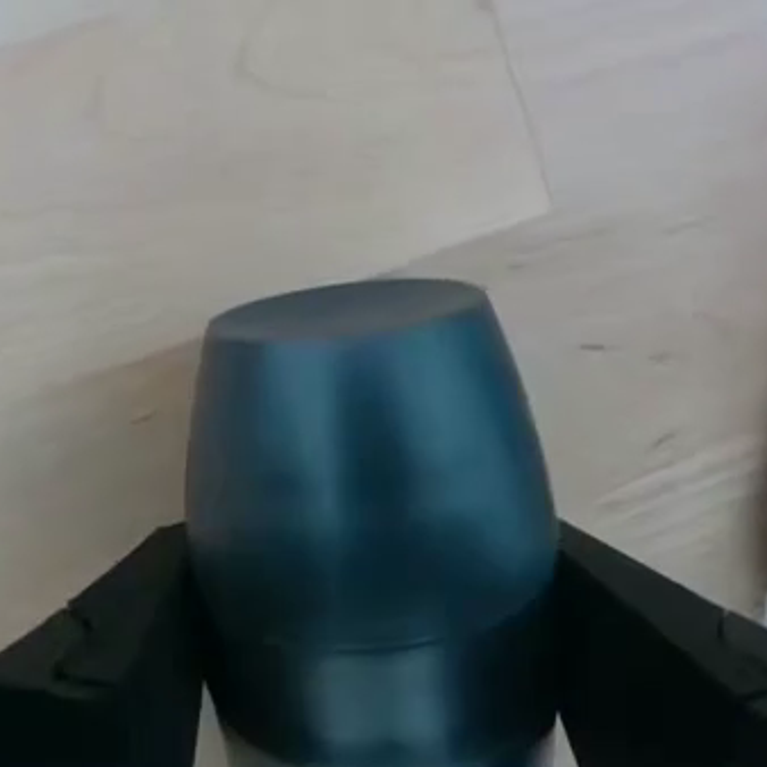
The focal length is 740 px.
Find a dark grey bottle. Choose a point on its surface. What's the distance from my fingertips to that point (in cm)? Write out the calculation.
Where the fingertips would meet: at (373, 543), depth ≈ 11.0 cm
Dark grey bottle: at (373, 523), depth ≈ 7.4 cm
Ahead = object depth − fingertip depth = 7.4 − 11.0 = -3.6 cm
Right of the fingertips ≈ -0.3 cm
Down from the fingertips ≈ -0.8 cm
Distance = √(ahead² + right² + down²) = √((-3.6)² + (-0.3)² + (-0.8)²) = 3.7 cm
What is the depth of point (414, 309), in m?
0.082
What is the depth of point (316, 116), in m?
0.092
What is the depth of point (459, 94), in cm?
9.5
